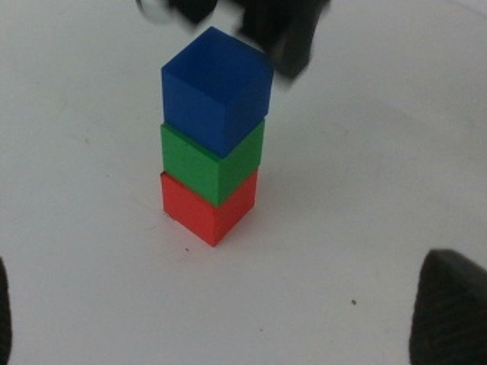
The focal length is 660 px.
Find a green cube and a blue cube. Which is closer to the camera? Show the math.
Green cube: at (212, 174), depth ≈ 42.6 cm
Blue cube: at (219, 72), depth ≈ 38.5 cm
Comparison: 38.5 < 42.6
Closer: blue cube
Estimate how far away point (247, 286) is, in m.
0.470
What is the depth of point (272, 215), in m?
0.506
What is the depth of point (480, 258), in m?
0.484
